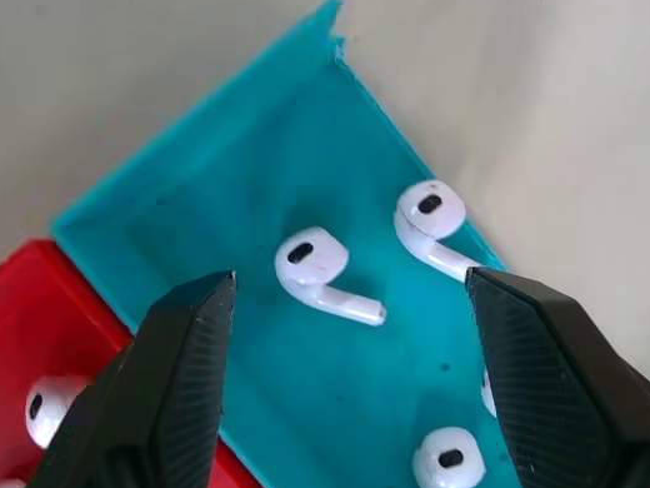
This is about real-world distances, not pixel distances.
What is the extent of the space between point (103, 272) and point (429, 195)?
8.5 centimetres

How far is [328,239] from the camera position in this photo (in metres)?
0.133

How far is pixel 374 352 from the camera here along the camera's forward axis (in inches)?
5.87

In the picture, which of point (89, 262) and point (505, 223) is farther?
point (505, 223)

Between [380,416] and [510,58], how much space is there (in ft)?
0.401

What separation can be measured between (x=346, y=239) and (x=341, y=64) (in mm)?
52

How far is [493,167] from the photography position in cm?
16.1

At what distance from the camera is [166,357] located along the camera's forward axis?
6.8 cm

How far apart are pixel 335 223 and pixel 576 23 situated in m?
0.106

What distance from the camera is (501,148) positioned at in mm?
161

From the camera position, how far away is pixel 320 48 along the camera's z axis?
140 mm

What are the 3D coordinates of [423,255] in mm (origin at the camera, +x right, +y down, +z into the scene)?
(28, 3, 140)

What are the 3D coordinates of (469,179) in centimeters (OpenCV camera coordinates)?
(4.7, -2.1, 16.0)

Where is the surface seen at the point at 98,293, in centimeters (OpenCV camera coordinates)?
(-5.2, 1.1, 11.4)

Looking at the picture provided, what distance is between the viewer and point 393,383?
149 mm

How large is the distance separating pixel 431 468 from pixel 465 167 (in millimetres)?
92

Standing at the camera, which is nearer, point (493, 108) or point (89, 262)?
point (89, 262)

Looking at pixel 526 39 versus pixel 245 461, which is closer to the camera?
pixel 245 461

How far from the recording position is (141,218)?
0.140 meters

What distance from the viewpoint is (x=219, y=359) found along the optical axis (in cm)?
8.5

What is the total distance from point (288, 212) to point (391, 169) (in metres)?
0.034
